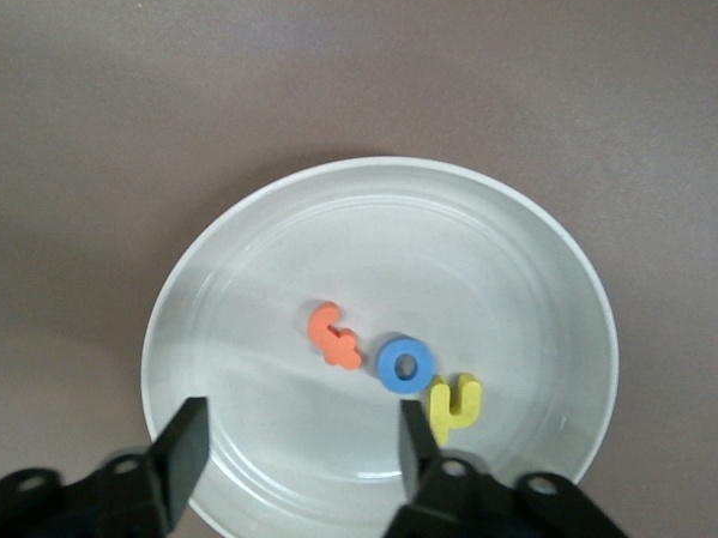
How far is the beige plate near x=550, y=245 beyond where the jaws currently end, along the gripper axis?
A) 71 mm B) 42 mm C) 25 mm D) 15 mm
C
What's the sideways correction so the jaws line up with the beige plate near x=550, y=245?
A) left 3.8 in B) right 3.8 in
B
